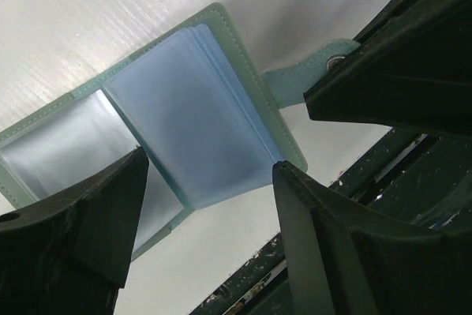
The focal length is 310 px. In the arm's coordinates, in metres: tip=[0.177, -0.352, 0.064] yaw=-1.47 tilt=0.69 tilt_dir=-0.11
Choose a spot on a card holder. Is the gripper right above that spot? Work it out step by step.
Card holder: pixel (189, 98)
Spot straight below the gripper: (202, 154)
Offset right in the picture ~ -0.008 m
Offset up in the picture ~ 0.032 m
Picture right, in the arm's axes = (cos(yaw), sin(yaw)) = (cos(-1.47), sin(-1.47)) = (0.101, -0.995)
Picture up, in the arm's axes = (-sin(yaw), cos(yaw)) = (0.995, 0.101)
Move = offset right * picture right + offset up * picture up = -0.008 * (0.101, -0.995) + 0.032 * (0.995, 0.101) = (0.031, 0.011) m
New position = tip + move = (0.177, -0.352) + (0.031, 0.011) = (0.208, -0.341) m
Length of the move = sqrt(0.031**2 + 0.011**2) = 0.033 m
Lined up (within 0.02 m)? 0.033 >= 0.02, so no
